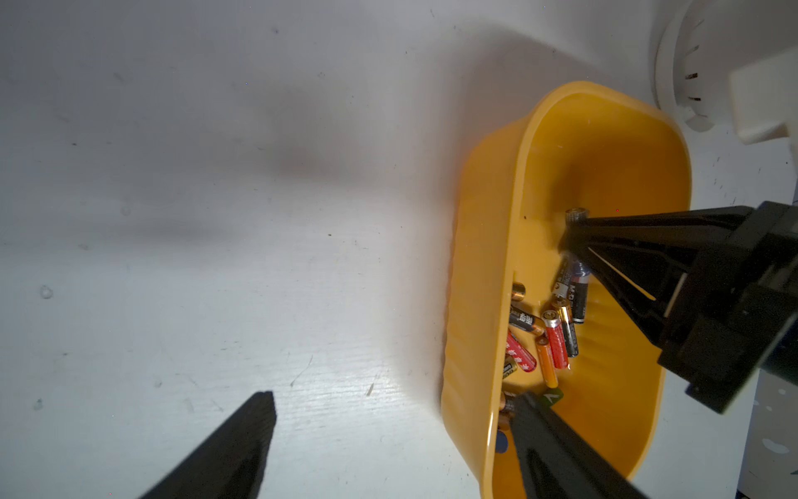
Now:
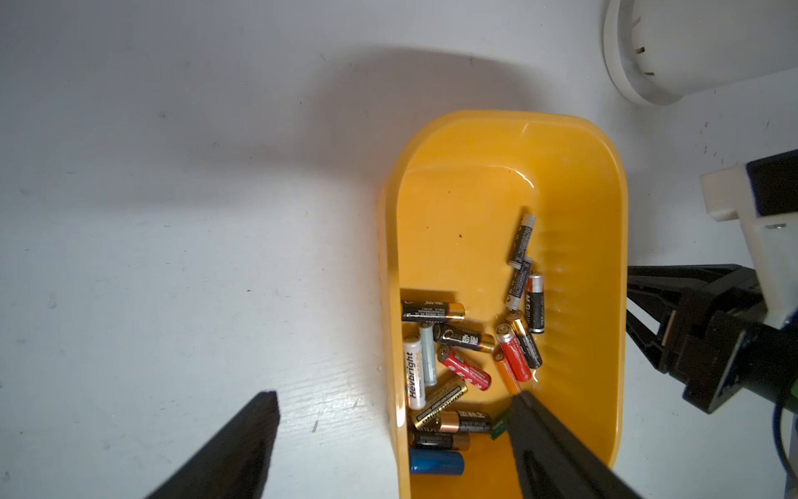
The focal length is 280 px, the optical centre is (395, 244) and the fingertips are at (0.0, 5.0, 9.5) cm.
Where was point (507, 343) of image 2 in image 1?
[553, 328]
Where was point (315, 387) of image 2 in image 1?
[376, 348]
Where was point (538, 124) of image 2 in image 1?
[636, 113]
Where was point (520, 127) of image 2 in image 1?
[620, 112]
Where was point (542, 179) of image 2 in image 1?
[600, 178]
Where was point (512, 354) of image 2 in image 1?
[555, 340]
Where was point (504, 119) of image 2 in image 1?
[615, 101]
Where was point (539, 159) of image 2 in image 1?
[606, 156]
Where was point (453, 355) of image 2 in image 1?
[509, 332]
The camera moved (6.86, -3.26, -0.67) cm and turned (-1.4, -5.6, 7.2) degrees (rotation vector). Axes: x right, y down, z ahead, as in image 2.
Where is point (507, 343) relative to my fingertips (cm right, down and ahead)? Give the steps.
Match in image 1: (553, 328)
Lens distortion: small
Without the rotation = (553, 328) rotated by (1.4, 5.6, -7.2) degrees = (600, 302)
Disparity in x = 600 - 507 = 93 px
Pixels from centre = 600 - 395 = 205 px
Depth = (focal length · move right - pixels from centre · move ahead) / disparity = (280 · 6.86 - 205 · (-0.67)) / 93 = (1920.8 - (-137.35)) / 93 = 2058.15 / 93 = 22.1 cm
Right of the camera ≈ 8.9 cm
Down from the camera ≈ 7.3 cm
Offset = (right, down, depth) - fingertips = (8.9, 7.3, 22.1) - (0.0, 5.0, 9.5) = (8.9, 2.3, 12.6) cm
Between the fingers? no
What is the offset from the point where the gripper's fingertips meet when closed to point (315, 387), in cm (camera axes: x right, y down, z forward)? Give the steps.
Match in image 1: (376, 348)
Lens distortion: small
Without the rotation = (376, 348) rotated by (1.4, 5.6, -7.2) degrees = (416, 340)
Disparity in x = 416 - 315 = 101 px
Pixels from centre = 416 - 395 = 21 px
Depth = (focal length · move right - pixels from centre · move ahead) / disparity = (280 · 6.86 - 21 · (-0.67)) / 101 = (1920.8 - (-14.07)) / 101 = 1934.87 / 101 = 19.2 cm
Right of the camera ≈ -5.5 cm
Down from the camera ≈ 9.1 cm
Offset = (right, down, depth) - fingertips = (-5.5, 9.1, 19.2) - (0.0, 5.0, 9.5) = (-5.5, 4.1, 9.7) cm
Between the fingers? no
